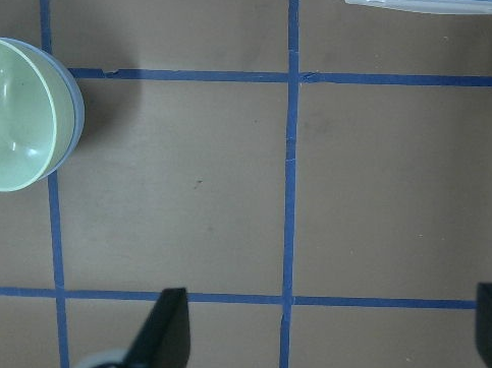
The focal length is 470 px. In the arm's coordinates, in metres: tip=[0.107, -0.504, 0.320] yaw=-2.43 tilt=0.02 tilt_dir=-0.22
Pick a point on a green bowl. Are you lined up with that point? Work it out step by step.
Green bowl: pixel (19, 100)
Going straight down, the gripper lands at: (311, 152)
Gap right in the picture: about -0.286 m
Gap up in the picture: about 0.062 m
Picture right, in the arm's axes = (cos(yaw), sin(yaw)) = (cos(-2.43), sin(-2.43)) = (-0.757, -0.653)
Picture up, in the arm's axes = (-sin(yaw), cos(yaw)) = (0.653, -0.757)
Move = gap right * picture right + gap up * picture up = -0.286 * (-0.757, -0.653) + 0.062 * (0.653, -0.757) = (0.257, 0.140) m
New position = tip + move = (0.107, -0.504) + (0.257, 0.140) = (0.364, -0.364) m
Distance to move = sqrt(0.257^2 + 0.140^2) = 0.293 m
Lined up (within 0.02 m)? 0.293 >= 0.02, so no
